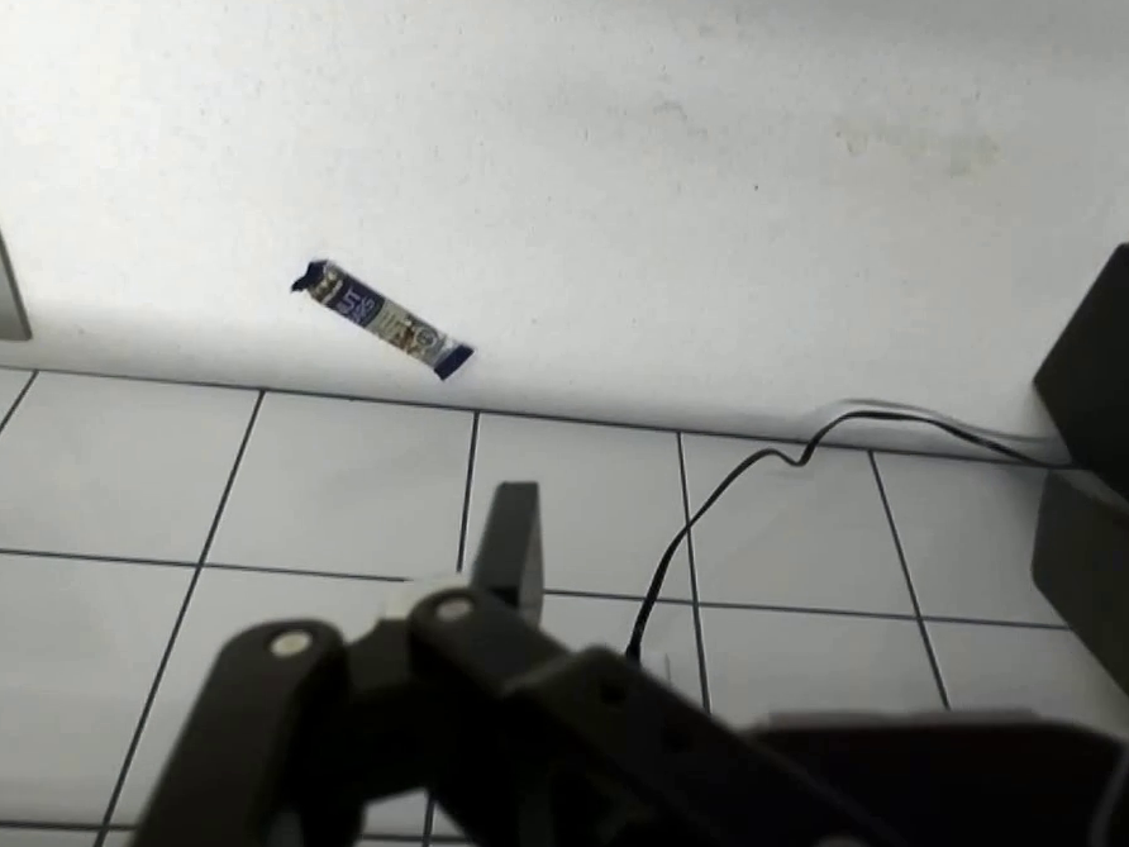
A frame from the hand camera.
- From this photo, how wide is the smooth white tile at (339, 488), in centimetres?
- about 19.8 cm
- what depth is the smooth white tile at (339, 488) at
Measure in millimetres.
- about 809 mm
